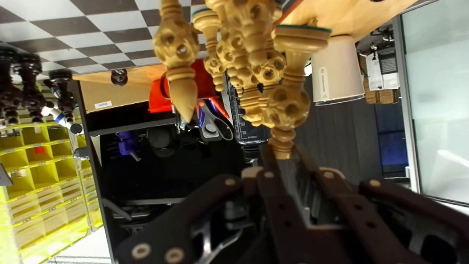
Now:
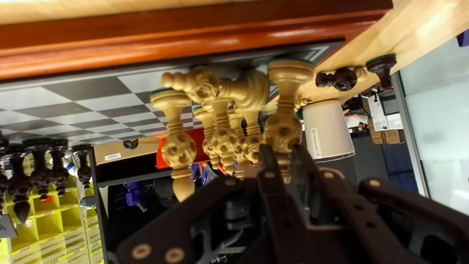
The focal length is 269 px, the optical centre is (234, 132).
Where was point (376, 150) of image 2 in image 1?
[370, 109]
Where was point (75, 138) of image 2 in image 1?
[49, 56]
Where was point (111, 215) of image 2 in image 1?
[104, 163]
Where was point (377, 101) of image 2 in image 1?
[375, 59]
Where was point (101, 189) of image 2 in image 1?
[93, 139]
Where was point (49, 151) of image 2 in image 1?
[16, 69]
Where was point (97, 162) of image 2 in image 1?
[87, 111]
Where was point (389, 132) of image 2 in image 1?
[384, 91]
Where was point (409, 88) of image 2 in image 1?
[410, 46]
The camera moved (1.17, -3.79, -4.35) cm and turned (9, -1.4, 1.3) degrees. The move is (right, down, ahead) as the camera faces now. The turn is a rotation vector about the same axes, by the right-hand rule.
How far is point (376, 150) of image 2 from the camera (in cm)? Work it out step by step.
Same point in image 1: (370, 109)
Lens distortion: small
With the camera's turn undone = (370, 109) rotated by (-9, 1.4, -1.3) degrees = (378, 148)
Parallax in x = 378 - 376 = 2 px, too small to triangulate
Depth: about 502.5 cm
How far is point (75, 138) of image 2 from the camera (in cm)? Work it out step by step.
Same point in image 1: (49, 56)
Lens distortion: small
With the camera's turn undone = (49, 56) rotated by (-9, 1.4, -1.3) degrees = (63, 105)
Parallax in y = 105 - 138 = -33 px
Pixels from centre = 105 - 132 = -27 px
Depth = (focal length * move down - pixels from centre * move ahead) / parallax = (269 * (-3.79) - (-27) * (-4.35)) / (-33) = (-1019.51 - 117.45) / (-33) = -1136.96 / (-33) = 34.5 cm
